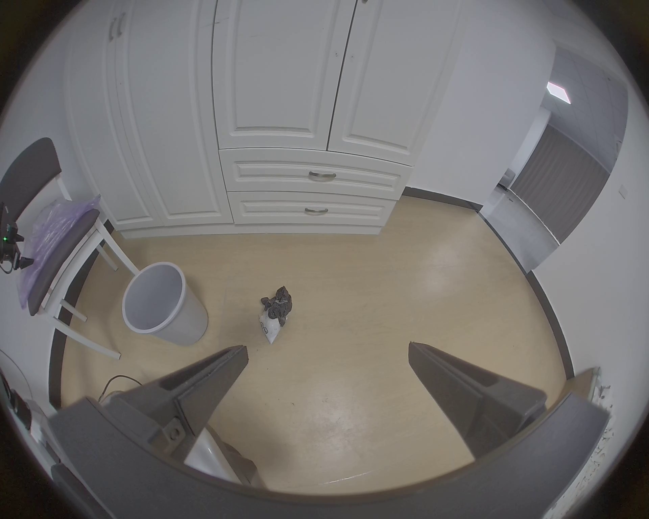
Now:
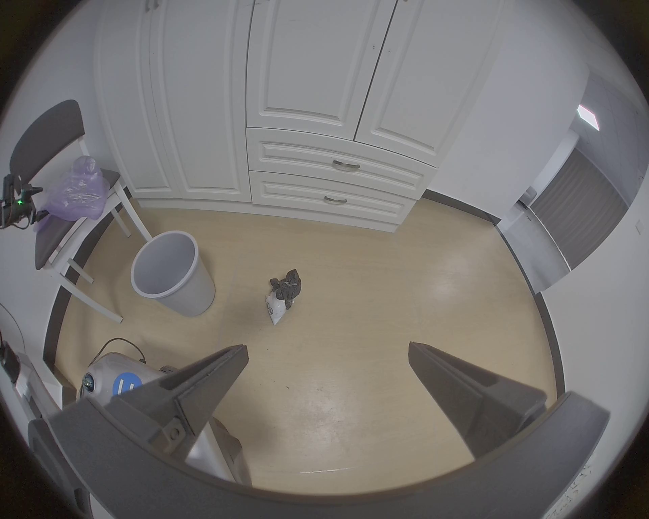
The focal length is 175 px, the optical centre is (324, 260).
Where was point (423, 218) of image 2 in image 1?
[406, 215]
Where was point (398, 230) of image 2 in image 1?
[382, 231]
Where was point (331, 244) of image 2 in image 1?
[317, 254]
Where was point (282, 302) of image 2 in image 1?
[275, 320]
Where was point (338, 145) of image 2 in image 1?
[311, 156]
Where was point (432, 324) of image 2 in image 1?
[428, 320]
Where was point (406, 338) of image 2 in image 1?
[405, 338]
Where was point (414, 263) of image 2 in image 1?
[402, 261]
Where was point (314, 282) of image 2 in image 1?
[305, 295]
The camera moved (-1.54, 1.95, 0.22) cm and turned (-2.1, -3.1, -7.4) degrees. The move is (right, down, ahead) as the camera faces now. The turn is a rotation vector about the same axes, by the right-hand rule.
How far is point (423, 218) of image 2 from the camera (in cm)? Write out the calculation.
Match in image 1: (406, 215)
Lens distortion: too large to triangulate
Depth ~ 120.3 cm
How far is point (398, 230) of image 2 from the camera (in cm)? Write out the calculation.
Match in image 1: (382, 231)
Lens distortion: small
With the camera's turn undone = (382, 231) rotated by (2.1, 3.1, 7.4) degrees = (397, 232)
Shift in y = 232 - 230 = 2 px, too small to triangulate
Depth ~ 104.1 cm
